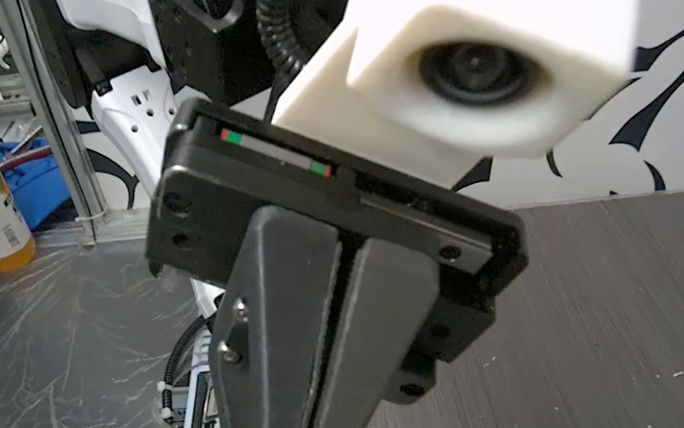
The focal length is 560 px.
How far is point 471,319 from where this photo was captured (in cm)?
16.9

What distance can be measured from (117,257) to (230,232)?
23.78 inches

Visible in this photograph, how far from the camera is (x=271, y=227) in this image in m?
0.135

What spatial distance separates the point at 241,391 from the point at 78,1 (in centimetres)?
30.2

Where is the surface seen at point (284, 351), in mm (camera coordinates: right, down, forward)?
(-14, 29, 123)

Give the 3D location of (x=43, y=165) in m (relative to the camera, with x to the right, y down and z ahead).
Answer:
(-0.464, -0.069, 0.806)

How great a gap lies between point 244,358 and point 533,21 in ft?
0.313

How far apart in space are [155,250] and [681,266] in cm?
65.2

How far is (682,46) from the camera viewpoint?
72.5 centimetres

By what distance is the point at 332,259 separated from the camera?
0.452 feet

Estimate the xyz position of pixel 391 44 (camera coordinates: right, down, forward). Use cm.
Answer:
(0.6, -2.2, 8.1)

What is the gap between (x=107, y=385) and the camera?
54.5cm

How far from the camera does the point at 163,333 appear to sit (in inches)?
23.39

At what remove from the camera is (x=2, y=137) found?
927mm

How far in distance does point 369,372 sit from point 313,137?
0.201 ft

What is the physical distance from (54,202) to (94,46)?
0.425m

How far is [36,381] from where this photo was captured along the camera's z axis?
1.801ft

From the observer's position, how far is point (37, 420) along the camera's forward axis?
0.513 meters
